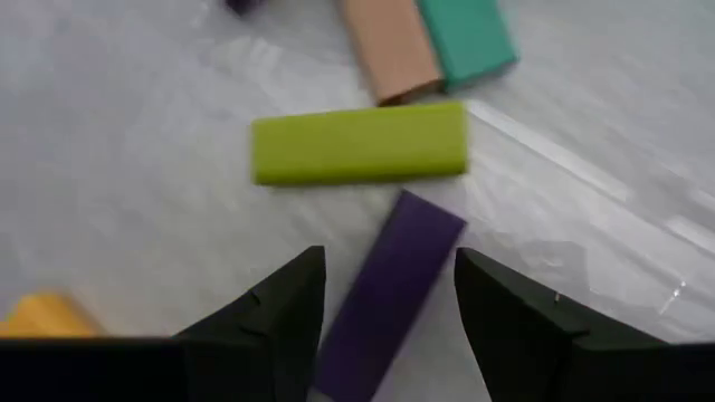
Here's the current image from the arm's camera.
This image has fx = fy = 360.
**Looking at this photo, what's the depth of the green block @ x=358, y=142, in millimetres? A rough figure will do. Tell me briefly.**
Depth: 126 mm.

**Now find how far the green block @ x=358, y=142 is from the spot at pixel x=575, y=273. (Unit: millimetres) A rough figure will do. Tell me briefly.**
About 89 mm apart.

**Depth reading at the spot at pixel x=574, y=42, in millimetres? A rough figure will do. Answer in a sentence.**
I'd estimate 129 mm.

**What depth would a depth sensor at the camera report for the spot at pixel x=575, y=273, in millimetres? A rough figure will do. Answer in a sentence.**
I'd say 127 mm.

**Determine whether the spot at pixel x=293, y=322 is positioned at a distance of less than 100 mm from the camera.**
yes

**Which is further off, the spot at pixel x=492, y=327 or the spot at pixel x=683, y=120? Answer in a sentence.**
The spot at pixel x=683, y=120 is deeper.

